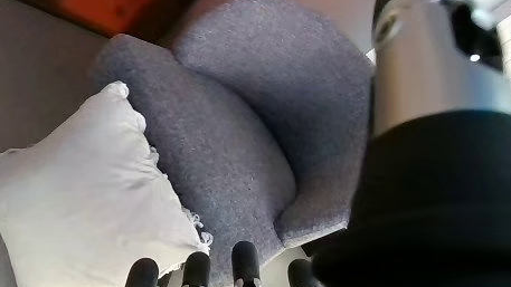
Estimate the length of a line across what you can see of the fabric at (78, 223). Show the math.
Real span: about 30.7 cm
Endpoints: (12, 266), (159, 171)
Apparent span = sqrt((159 - 12)^2 + (266 - 171)^2) = 175 px
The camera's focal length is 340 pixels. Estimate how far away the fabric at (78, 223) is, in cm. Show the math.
Distance from the camera = focal length * real span / apparent span = 340 * 30.7 / 175 = 59.6 cm
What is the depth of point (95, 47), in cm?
124.3
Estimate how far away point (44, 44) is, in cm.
105.0
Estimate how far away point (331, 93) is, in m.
1.055
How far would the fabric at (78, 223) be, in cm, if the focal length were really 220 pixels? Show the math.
Distance from the camera = focal length * real span / apparent span = 220 * 30.7 / 175 = 38.6 cm
